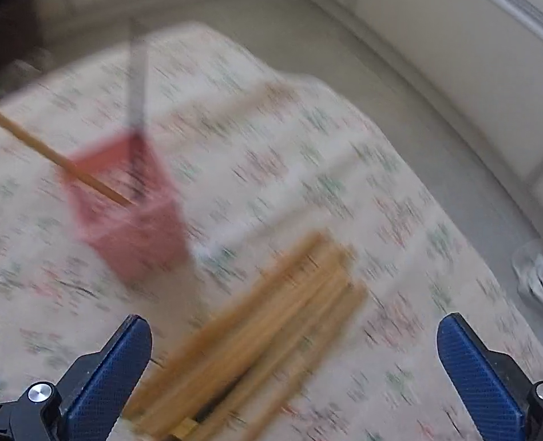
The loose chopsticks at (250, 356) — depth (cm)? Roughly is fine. I'd say 26 cm.
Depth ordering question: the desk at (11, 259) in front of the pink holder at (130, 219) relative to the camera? no
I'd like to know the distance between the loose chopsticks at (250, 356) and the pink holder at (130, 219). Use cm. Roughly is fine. They're about 14 cm apart.
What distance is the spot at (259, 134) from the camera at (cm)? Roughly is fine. Looks like 39 cm.
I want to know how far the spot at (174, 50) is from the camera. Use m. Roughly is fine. Looks like 0.45 m.
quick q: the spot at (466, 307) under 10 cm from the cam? no
